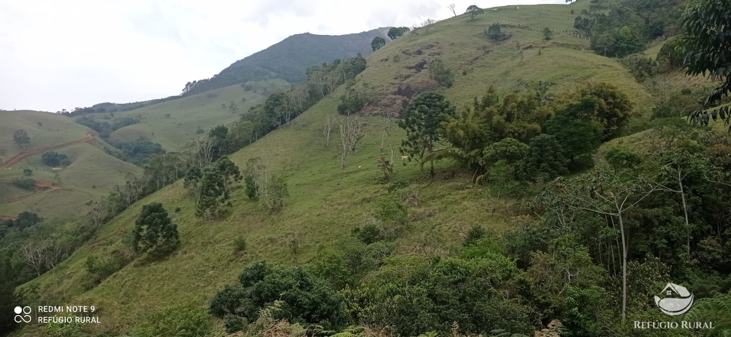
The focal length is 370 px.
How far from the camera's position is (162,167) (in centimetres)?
6850

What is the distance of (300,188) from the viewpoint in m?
45.5

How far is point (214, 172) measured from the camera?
43188 millimetres

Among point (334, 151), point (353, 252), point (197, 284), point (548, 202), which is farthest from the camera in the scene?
point (334, 151)

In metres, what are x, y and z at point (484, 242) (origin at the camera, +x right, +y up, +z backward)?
(6.08, -3.79, -19.03)

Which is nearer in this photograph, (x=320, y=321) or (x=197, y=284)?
(x=320, y=321)

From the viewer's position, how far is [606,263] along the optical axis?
1656 centimetres

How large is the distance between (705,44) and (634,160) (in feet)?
45.3

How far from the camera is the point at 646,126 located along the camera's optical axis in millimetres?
30844

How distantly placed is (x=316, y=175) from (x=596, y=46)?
6319 centimetres

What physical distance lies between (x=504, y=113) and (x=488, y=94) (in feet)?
16.2

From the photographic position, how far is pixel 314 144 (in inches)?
2530

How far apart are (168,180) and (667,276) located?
72.0 m

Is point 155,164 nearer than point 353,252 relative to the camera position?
No

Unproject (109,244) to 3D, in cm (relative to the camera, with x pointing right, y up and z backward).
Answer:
(-3073, -907, -4469)

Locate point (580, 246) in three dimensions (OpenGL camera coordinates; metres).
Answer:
(8.51, -3.10, -14.75)

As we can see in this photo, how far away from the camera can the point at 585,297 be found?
480 inches

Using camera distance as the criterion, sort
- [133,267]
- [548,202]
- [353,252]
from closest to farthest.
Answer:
[548,202], [353,252], [133,267]

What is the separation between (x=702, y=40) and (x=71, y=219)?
298 ft

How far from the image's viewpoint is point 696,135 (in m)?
18.6

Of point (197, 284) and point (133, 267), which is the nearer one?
point (197, 284)

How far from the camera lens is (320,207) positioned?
122ft

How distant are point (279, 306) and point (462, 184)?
24908mm
